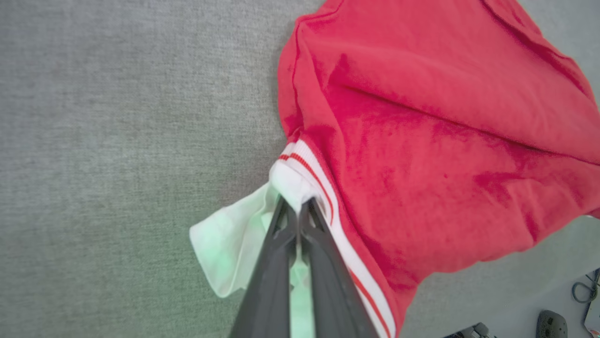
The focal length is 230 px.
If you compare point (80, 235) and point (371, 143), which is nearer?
point (80, 235)

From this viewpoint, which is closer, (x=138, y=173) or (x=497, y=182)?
(x=138, y=173)

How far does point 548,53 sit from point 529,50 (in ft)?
0.06

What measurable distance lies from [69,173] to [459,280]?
23.6 cm

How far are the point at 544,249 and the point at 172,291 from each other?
10.93 inches

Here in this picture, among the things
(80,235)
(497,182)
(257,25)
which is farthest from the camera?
(497,182)

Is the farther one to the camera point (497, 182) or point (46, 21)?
point (497, 182)

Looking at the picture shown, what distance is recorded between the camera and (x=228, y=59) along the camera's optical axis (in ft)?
0.39

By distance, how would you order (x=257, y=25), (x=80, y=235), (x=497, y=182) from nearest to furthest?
(x=80, y=235) < (x=257, y=25) < (x=497, y=182)

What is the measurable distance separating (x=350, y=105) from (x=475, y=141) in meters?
0.10

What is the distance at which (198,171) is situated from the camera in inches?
4.35

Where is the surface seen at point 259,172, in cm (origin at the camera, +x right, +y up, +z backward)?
(-2.0, -0.6, -11.8)

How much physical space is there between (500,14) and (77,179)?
30.3 cm

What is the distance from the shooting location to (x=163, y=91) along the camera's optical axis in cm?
11.0

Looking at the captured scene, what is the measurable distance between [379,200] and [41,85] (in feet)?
0.57

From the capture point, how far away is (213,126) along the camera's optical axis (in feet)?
0.37

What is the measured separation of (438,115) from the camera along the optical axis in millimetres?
148

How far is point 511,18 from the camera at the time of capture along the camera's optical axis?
18.3cm

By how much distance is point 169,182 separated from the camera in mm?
107

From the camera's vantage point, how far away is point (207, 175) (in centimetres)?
11.1

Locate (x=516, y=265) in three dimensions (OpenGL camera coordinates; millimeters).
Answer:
(174, -85, -174)

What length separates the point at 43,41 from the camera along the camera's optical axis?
10.0cm

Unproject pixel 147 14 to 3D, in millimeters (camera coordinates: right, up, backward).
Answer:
(-75, 72, -113)
